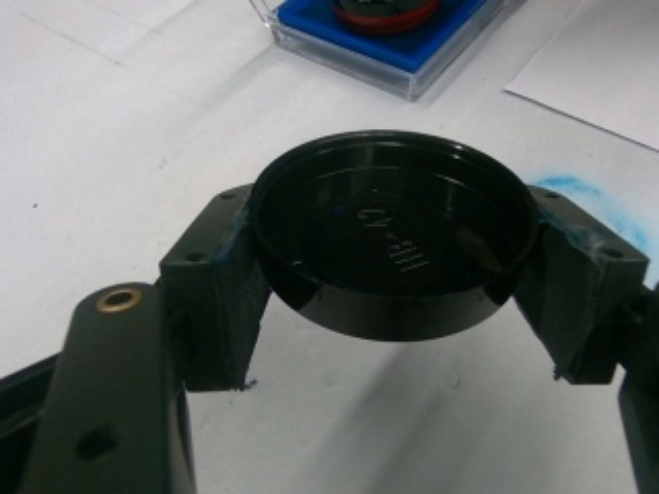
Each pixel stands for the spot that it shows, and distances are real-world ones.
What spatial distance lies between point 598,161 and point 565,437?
0.10 meters

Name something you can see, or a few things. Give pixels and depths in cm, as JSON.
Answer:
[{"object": "round black plastic lid", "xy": [392, 227], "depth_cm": 10.4}]

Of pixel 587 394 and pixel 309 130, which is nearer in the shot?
pixel 587 394

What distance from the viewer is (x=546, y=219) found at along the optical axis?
0.283ft

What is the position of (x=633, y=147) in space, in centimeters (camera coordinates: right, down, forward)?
(11.7, -3.9, 16.3)

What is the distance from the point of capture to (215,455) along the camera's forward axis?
0.13 m

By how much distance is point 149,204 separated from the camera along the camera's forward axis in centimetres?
18.8

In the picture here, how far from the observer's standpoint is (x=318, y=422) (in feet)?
0.43

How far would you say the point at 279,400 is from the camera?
137 mm

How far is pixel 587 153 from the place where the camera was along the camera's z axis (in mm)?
165

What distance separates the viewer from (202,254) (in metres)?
0.08

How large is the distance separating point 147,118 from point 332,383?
0.16 metres

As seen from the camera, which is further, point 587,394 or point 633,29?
point 633,29

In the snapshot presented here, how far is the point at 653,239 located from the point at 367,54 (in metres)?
0.14

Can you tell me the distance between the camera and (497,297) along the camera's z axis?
7.9 centimetres

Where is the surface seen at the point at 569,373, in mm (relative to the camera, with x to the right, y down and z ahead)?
(43, 23, 77)

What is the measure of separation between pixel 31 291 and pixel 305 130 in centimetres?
12.3

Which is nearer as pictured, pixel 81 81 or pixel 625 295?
pixel 625 295
